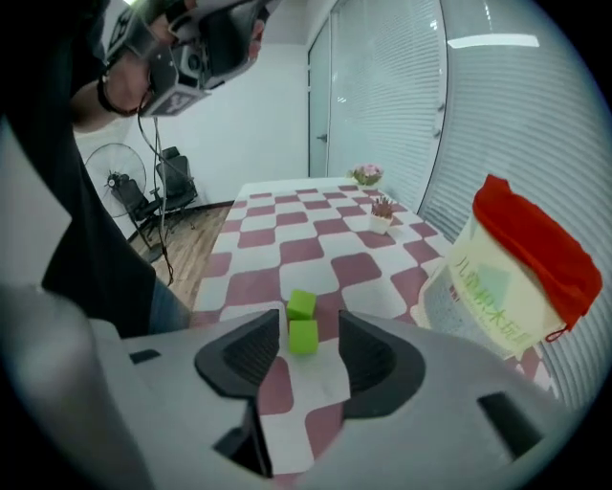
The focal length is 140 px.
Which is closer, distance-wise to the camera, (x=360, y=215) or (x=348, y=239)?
(x=348, y=239)

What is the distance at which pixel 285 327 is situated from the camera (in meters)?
0.171

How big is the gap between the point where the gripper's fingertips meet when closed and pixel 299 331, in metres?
0.059

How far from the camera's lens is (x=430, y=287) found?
0.166 metres

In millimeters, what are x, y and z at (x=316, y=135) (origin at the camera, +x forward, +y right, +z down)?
(1593, 125, -1348)

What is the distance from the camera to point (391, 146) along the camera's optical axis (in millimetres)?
568

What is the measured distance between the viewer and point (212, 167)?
2.023 m

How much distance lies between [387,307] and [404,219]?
31.9 centimetres

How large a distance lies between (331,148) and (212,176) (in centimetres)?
207.4

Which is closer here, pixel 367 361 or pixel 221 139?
pixel 367 361

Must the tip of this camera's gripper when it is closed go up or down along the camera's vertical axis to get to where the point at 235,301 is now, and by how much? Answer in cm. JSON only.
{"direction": "down", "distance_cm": 3.8}

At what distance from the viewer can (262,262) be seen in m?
0.261

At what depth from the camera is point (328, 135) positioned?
1219 mm

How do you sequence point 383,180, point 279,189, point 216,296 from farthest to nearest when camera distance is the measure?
point 383,180 > point 279,189 > point 216,296

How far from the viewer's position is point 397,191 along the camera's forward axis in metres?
0.611

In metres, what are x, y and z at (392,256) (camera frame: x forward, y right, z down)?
(0.270, 0.175, 0.032)

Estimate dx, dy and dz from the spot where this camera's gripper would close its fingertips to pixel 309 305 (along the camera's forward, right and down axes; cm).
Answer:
(5.8, 1.0, 2.4)

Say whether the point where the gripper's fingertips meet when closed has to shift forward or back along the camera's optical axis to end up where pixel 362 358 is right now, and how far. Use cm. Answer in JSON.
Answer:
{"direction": "back", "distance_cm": 3.7}

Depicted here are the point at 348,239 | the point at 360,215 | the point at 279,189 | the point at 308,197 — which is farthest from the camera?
the point at 279,189

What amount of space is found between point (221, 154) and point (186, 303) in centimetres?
219.7

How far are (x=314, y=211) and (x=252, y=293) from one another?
0.286m

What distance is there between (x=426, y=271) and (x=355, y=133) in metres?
0.996

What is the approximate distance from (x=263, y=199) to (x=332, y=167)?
3.528 ft

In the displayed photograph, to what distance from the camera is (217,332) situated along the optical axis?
0.210 ft

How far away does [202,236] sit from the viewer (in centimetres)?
176.5

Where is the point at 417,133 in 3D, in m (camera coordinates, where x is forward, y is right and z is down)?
(0.408, 0.438, -0.429)

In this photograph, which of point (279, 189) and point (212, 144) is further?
point (212, 144)
